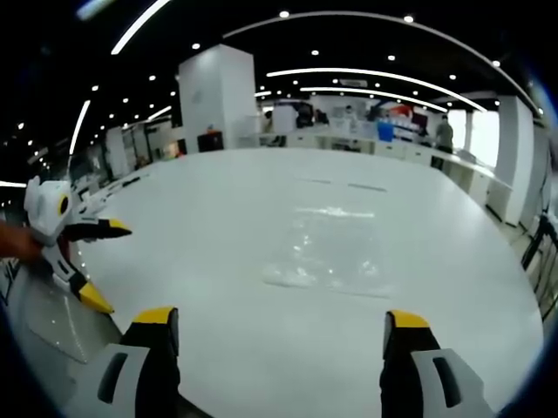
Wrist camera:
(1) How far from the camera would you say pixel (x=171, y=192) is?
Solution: Pixel (x=171, y=192) sits about 22.4 inches away.
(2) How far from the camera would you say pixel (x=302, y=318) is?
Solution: Pixel (x=302, y=318) sits about 7.1 inches away.
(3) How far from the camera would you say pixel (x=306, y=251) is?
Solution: Pixel (x=306, y=251) sits about 10.9 inches away.
